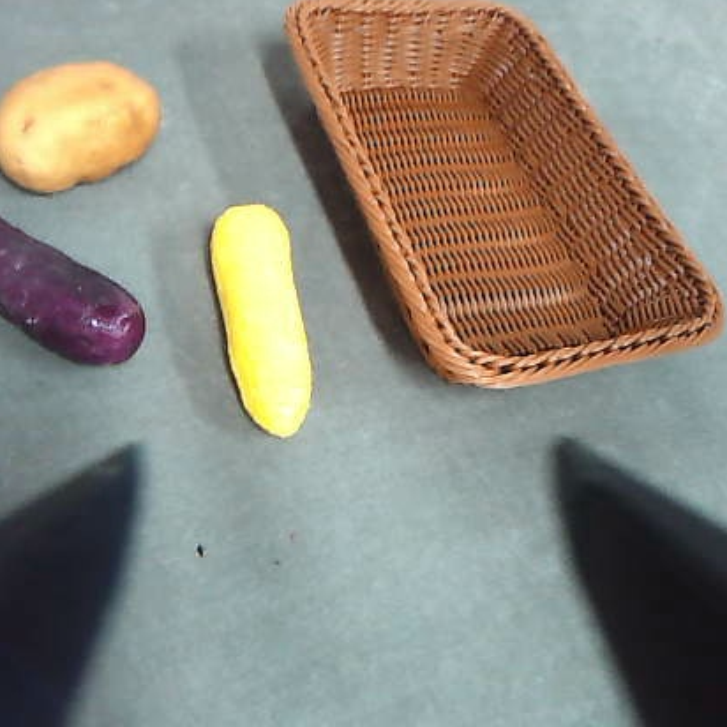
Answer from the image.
pre-approach gripper alignment for the potato: Left: 14.2 cm, up: 1.5 cm.
depth of the empty wicker basket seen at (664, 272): 47.5 cm.
forward reach from the gripper tips to the potato: 30.9 cm.
the empty wicker basket side relative to gripper (left/right): Right.
